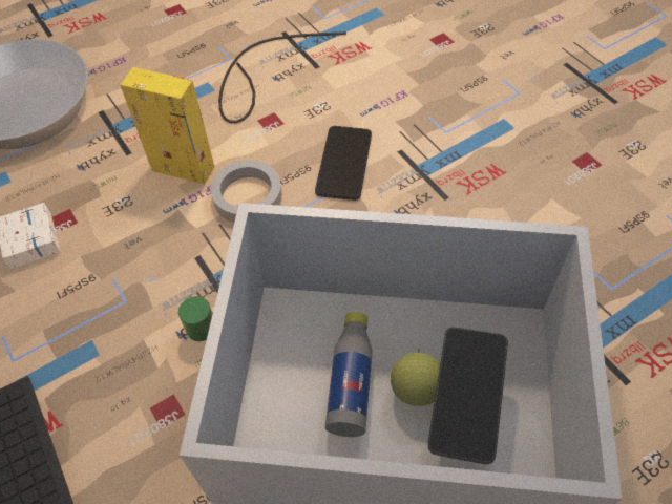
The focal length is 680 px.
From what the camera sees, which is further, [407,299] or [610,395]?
[407,299]

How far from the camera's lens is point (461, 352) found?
0.79 metres

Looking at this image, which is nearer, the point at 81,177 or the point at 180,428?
the point at 180,428

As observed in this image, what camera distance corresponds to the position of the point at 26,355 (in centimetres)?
88.2

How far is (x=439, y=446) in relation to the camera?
0.74 metres

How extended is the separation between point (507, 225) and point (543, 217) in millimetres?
242

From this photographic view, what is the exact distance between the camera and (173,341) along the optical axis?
88.7 centimetres

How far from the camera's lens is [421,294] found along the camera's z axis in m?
0.90

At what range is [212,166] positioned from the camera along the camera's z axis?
3.439ft

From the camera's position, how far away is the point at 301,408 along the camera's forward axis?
828 mm

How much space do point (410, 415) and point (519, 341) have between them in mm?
175

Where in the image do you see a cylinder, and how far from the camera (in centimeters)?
(195, 317), 85.1 centimeters

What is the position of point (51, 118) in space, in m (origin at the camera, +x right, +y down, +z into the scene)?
(-0.469, -0.221, 1.123)

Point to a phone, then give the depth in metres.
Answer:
(468, 396), 0.763 metres

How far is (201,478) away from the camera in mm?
688

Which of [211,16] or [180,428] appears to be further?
[211,16]

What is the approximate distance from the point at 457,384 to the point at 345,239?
212 millimetres

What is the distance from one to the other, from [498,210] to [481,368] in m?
0.30

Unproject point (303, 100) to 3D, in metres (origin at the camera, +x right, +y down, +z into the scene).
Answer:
(-0.053, -0.254, 1.138)
